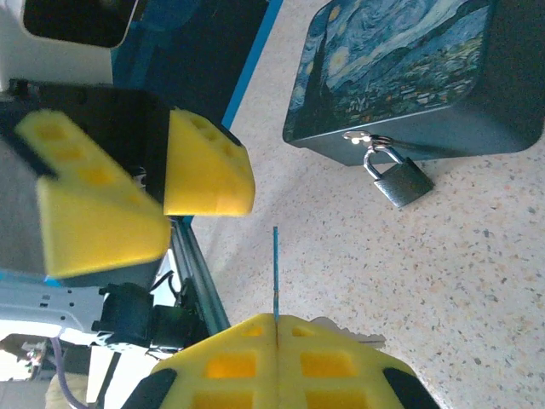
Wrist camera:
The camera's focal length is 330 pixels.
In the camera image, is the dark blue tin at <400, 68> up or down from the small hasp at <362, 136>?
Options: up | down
up
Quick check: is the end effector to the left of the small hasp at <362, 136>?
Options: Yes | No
Yes
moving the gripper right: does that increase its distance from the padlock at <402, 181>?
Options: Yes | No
No
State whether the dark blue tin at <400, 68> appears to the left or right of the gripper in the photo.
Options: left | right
right
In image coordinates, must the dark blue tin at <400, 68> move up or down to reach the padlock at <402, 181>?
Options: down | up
down
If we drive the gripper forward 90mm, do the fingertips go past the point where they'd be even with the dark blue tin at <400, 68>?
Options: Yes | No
No
